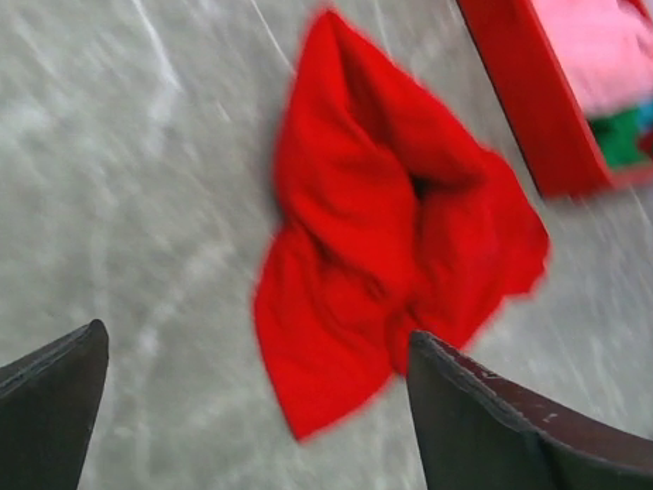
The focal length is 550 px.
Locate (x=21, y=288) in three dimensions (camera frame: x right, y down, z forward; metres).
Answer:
(-0.173, 0.025, 0.298)

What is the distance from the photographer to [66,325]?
0.30 meters

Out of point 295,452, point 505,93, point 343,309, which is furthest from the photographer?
point 505,93

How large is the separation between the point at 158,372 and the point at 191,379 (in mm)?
21

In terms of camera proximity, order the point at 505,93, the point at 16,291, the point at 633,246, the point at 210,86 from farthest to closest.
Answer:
the point at 633,246
the point at 505,93
the point at 210,86
the point at 16,291

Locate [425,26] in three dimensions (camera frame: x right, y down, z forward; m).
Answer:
(0.104, -0.232, 0.610)

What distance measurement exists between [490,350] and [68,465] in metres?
0.44

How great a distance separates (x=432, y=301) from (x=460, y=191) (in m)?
0.08

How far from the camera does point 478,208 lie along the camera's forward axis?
1.386 ft

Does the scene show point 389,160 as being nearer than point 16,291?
No

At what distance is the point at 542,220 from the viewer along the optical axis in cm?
56.7

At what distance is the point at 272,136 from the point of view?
44.0 centimetres

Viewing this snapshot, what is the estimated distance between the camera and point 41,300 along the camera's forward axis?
301 millimetres

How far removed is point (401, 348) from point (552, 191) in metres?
0.30

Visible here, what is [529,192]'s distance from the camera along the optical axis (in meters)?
0.62

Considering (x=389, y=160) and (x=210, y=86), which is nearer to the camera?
(x=389, y=160)

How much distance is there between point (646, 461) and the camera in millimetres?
68

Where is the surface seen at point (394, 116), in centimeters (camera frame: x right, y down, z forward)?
(4.3, -8.3, 36.9)

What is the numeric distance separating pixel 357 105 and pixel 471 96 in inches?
11.48

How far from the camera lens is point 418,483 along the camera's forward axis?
16.11 inches

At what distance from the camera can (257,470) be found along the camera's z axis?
13.43 inches

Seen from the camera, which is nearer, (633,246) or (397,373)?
(397,373)
